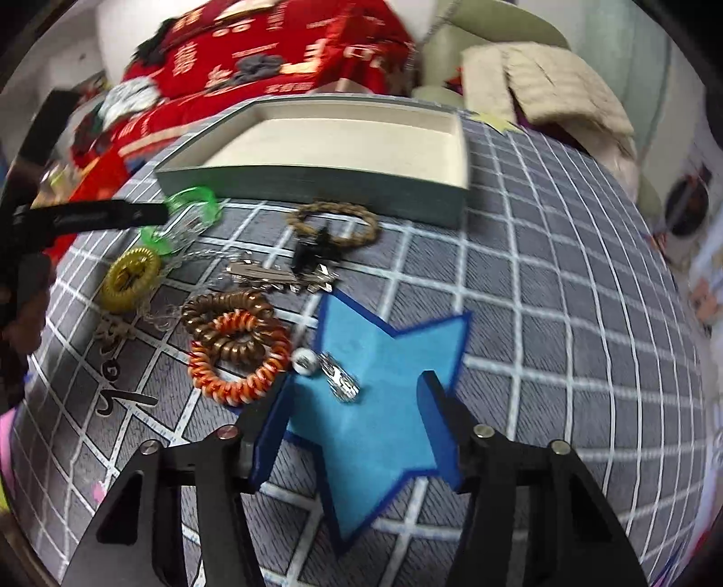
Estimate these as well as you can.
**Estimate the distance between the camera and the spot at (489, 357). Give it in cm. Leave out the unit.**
13.9

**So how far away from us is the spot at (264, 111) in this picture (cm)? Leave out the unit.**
33.4

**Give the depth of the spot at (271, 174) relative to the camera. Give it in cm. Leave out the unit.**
20.7

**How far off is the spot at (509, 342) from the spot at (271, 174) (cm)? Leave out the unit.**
21.7

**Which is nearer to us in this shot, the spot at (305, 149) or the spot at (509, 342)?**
spot at (509, 342)

